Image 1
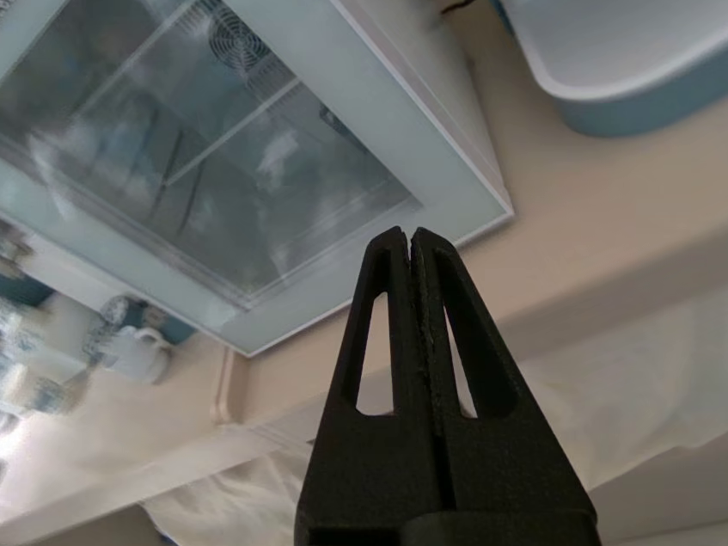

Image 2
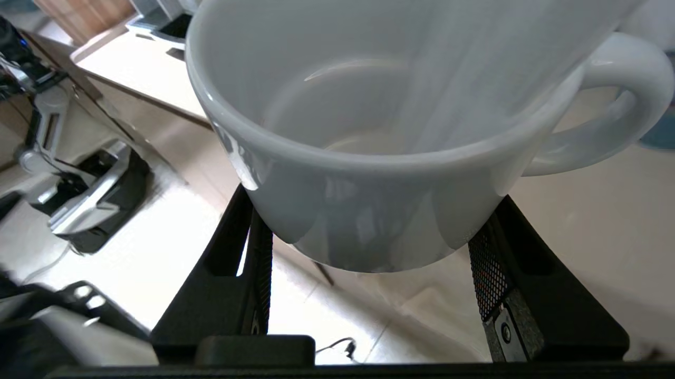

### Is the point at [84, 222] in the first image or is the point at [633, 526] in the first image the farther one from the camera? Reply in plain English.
The point at [633, 526] in the first image.

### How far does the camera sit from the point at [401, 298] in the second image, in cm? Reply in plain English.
Around 87.4 cm.

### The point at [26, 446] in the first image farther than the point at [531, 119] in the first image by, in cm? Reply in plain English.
Around 46.4 cm, I think.

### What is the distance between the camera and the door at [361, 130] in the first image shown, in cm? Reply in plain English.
48.4 cm.

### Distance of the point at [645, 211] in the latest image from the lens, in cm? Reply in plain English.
Somewhere near 35.5 cm.

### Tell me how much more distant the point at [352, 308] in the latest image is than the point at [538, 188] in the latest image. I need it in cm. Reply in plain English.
I'd say 89.0 cm.

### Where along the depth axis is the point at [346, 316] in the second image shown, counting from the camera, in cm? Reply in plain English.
Approximately 128.3 cm.

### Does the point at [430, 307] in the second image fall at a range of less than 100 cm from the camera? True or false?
True

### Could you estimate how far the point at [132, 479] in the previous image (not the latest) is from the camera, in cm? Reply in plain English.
That's 81.4 cm.

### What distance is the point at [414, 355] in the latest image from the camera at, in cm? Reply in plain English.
It's 112.7 cm away.

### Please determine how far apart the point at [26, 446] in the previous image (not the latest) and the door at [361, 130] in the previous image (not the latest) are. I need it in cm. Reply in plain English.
Around 100.8 cm.

